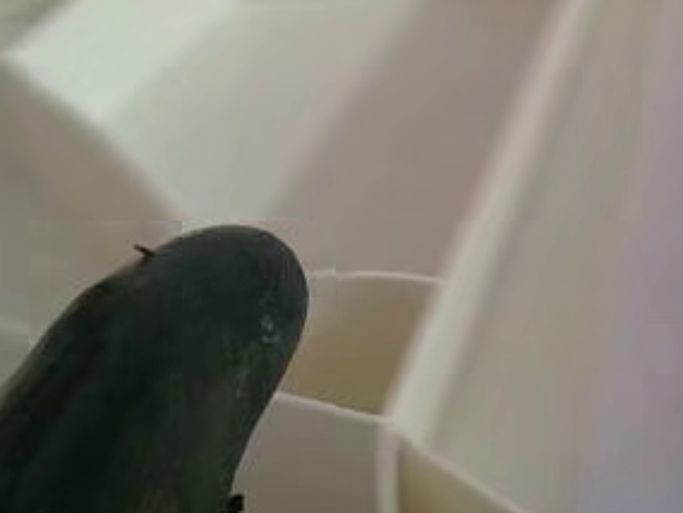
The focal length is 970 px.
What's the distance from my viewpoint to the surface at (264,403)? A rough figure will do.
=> 4 in
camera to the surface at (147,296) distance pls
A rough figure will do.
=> 3 in
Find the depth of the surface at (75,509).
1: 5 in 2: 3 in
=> 2
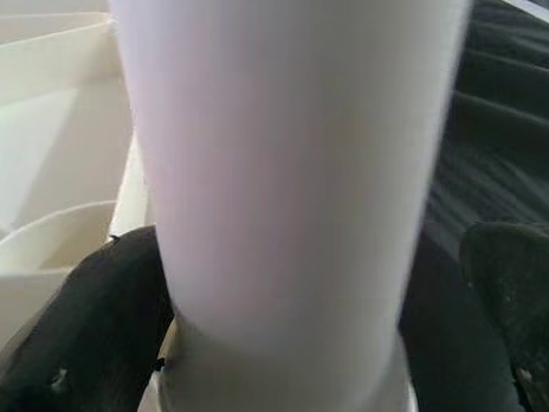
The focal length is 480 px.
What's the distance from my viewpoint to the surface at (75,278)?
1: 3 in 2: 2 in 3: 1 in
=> 1
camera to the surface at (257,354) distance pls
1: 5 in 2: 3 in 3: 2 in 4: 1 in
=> 2
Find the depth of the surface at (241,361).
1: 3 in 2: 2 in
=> 1
